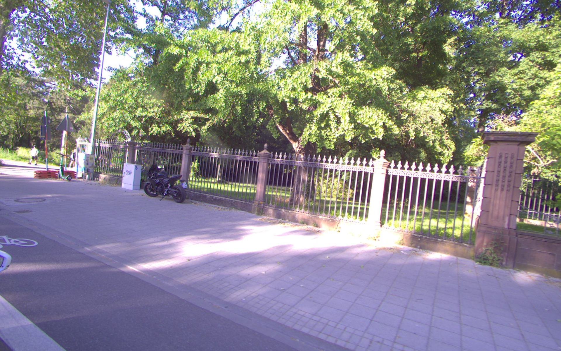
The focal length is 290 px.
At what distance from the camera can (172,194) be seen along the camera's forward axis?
32.9ft

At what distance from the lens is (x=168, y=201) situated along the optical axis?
1023cm

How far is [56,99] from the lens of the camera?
61131 millimetres

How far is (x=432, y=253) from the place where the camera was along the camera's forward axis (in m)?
6.61

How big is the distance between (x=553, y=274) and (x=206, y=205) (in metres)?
9.10

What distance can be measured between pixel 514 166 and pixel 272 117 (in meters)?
8.20

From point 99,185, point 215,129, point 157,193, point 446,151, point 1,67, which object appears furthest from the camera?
point 215,129

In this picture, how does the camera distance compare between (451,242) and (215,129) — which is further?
(215,129)

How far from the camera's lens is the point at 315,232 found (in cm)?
765

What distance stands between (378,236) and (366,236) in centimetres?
30

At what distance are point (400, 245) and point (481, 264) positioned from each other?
1.66 m

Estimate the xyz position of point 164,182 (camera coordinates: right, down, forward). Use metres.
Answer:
(-4.05, -0.04, 9.93)

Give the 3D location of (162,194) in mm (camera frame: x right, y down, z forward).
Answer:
(-4232, 373, 10271)

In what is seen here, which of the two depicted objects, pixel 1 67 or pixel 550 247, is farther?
pixel 1 67

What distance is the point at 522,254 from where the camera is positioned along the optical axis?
5.94m

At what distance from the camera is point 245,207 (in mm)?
9584

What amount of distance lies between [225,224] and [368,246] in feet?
11.8

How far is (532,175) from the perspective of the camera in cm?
966

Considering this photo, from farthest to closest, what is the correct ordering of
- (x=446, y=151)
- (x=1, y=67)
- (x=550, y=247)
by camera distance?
1. (x=1, y=67)
2. (x=446, y=151)
3. (x=550, y=247)

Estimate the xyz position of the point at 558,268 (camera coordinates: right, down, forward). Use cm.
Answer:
(539, 160, 562)

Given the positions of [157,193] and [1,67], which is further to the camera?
[1,67]

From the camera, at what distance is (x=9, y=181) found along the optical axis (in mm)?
11854

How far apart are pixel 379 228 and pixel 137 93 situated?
14883mm
